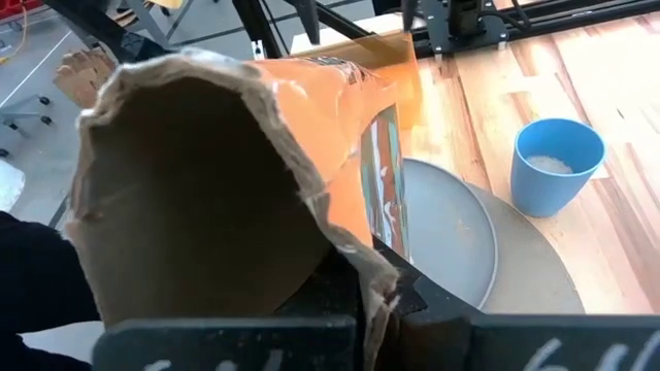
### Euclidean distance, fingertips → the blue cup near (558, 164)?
15.0 in.

